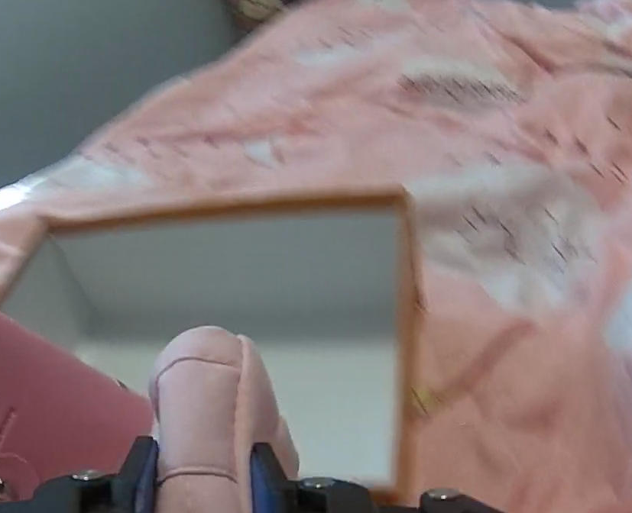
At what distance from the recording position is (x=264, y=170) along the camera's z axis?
2.210ft

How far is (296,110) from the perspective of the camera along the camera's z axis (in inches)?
30.93

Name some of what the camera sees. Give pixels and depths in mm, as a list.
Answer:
- soft pink pouch (212, 408): 126 mm

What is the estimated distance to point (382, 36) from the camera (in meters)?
1.09

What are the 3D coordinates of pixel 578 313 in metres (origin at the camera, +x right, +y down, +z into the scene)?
(0.208, 0.039, 0.416)

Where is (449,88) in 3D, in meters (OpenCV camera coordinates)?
(0.189, -0.230, 0.752)

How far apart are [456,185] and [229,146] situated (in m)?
0.35

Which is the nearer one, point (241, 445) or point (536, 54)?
point (241, 445)

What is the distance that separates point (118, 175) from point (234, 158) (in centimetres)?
15.3

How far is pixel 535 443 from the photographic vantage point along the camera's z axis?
32.2cm

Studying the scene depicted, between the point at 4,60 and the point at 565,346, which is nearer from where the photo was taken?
the point at 565,346

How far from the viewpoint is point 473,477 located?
1.057 feet

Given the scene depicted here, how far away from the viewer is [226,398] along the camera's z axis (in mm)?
129

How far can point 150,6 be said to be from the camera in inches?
76.60

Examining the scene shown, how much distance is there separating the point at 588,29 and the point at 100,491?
101.9cm

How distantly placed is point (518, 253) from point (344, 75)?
44.9 centimetres

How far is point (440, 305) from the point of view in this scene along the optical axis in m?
0.45
